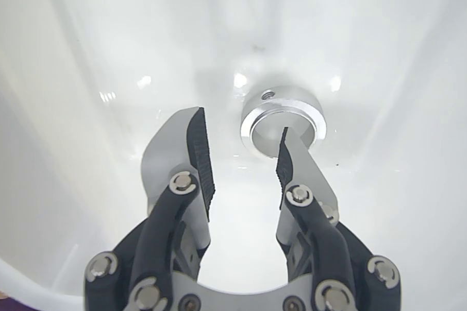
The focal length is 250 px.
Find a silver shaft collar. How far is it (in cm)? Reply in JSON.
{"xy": [290, 107], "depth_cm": 13.2}
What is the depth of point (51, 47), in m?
0.129
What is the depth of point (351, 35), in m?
0.116
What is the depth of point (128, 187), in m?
0.206
